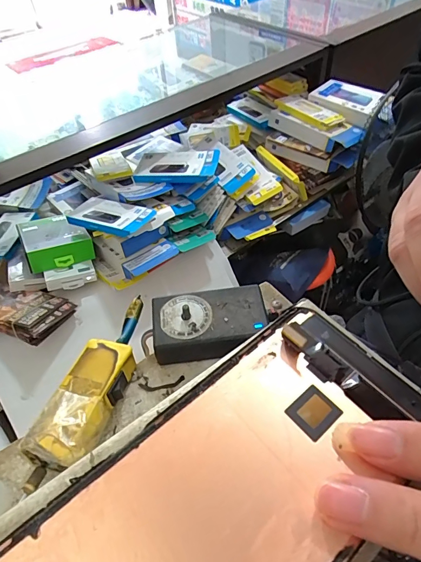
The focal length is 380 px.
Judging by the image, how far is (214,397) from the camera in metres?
0.15

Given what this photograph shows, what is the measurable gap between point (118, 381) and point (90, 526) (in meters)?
0.15

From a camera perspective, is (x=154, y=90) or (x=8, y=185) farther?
(x=154, y=90)

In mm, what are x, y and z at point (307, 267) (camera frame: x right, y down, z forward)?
(293, -42, 1153)

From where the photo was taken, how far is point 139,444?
0.453 ft

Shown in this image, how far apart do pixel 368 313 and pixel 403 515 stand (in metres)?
0.33

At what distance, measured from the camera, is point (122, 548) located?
0.388 feet

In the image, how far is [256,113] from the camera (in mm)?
1282

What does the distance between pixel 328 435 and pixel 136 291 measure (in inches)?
31.31

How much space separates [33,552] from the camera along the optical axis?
0.12 metres

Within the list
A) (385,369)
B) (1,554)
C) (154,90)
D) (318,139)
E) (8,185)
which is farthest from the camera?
(154,90)

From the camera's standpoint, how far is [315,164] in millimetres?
1108

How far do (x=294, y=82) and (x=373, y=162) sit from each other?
0.48m

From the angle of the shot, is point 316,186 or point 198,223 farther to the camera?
point 316,186

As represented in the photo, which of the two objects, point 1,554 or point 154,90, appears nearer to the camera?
point 1,554

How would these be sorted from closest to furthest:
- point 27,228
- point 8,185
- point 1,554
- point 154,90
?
point 1,554
point 8,185
point 27,228
point 154,90

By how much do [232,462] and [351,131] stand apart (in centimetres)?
116.5

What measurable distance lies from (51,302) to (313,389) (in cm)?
75.9

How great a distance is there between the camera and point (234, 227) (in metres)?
1.00

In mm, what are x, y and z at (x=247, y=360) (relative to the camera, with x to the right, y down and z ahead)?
(15, 33, 159)

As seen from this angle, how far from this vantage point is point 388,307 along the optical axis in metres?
0.37

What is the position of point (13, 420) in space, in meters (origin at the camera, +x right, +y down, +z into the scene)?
(-0.389, 0.275, 0.750)

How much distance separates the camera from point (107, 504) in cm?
12.6
